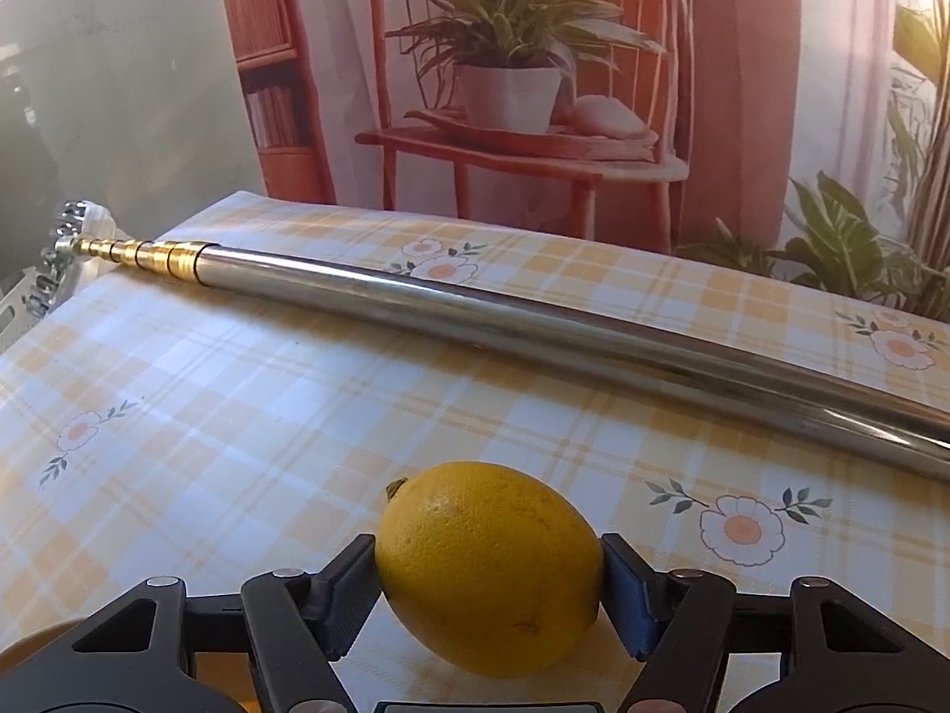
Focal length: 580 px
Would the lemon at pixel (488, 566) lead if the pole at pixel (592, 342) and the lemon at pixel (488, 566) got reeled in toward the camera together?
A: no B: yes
B
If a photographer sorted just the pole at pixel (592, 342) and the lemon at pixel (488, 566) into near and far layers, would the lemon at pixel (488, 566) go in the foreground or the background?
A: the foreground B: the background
A
